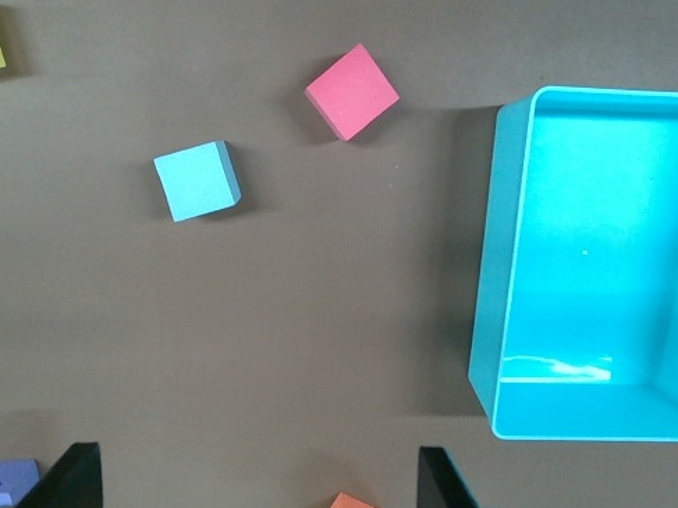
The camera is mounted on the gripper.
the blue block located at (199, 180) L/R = left
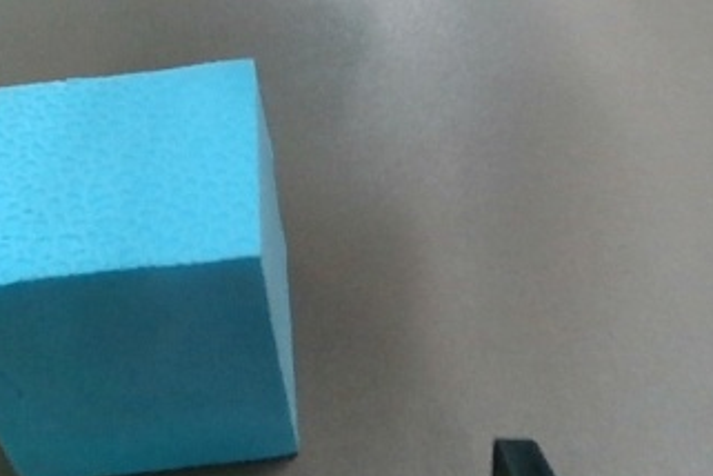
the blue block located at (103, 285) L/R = left
